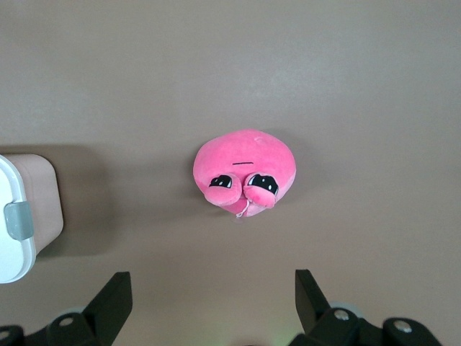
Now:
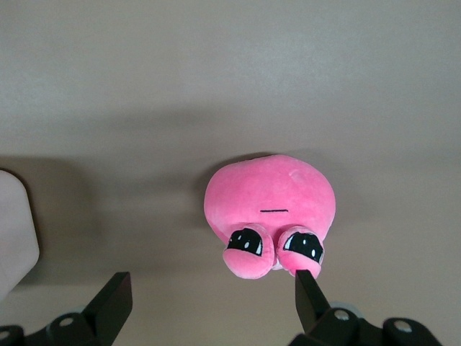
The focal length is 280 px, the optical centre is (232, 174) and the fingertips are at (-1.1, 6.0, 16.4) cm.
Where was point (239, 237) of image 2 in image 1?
[215, 180]
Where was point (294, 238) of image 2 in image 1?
[256, 177]
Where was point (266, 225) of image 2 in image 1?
[236, 174]
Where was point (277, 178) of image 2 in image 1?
[245, 141]
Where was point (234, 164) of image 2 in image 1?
[215, 138]
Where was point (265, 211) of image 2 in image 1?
[236, 164]
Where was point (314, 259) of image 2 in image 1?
[270, 191]
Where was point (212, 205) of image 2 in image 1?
[198, 166]
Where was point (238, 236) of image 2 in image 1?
[215, 179]
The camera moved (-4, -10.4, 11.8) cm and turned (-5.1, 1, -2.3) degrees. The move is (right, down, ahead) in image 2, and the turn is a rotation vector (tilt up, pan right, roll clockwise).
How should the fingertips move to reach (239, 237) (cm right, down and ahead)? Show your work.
In image 1: (215, 180)
Lens distortion: small
Corrected for the turn = (215, 180) rotated by (5.1, -1, 2.3) degrees = (210, 154)
Disparity in y = 154 − 237 = -83 px
Pixels from centre = 154 − 174 = -20 px
Depth = (focal length × move down − pixels from centre × move ahead) / disparity = (280 × (-10.4) − (-20) × 11.8) / (-83) = (-2912 − (-236)) / (-83) = -2676 / (-83) = 32.2 cm
Right of the camera = (x − centre x) × depth / focal length = (239 − 232) × 32.2 / 280 = 0.8 cm
Down from the camera = (y − centre y) × depth / focal length = (237 − 174) × 32.2 / 280 = 7.2 cm
From the fingertips = (right, down, depth) − fingertips = (0.8, 7.2, 32.2) − (-1.1, 6.0, 16.4) = (1.9, 1.2, 15.8) cm
Between the fingers? no
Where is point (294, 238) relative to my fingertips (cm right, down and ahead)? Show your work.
In image 1: (256, 177)
Lens distortion: small
Corrected for the turn = (256, 177) rotated by (5.1, -1, 2.3) degrees = (252, 153)
Disparity in y = 153 − 238 = -85 px
Pixels from centre = 153 − 174 = -21 px
Depth = (focal length × move down − pixels from centre × move ahead) / disparity = (280 × (-10.4) − (-21) × 11.8) / (-85) = (-2912 − (-247.8)) / (-85) = -2664.2 / (-85) = 31.3 cm
Right of the camera = (x − centre x) × depth / focal length = (294 − 232) × 31.3 / 280 = 6.9 cm
Down from the camera = (y − centre y) × depth / focal length = (238 − 174) × 31.3 / 280 = 7.2 cm
From the fingertips = (right, down, depth) − fingertips = (6.9, 7.2, 31.3) − (-1.1, 6.0, 16.4) = (8.0, 1.2, 14.9) cm
Between the fingers? no
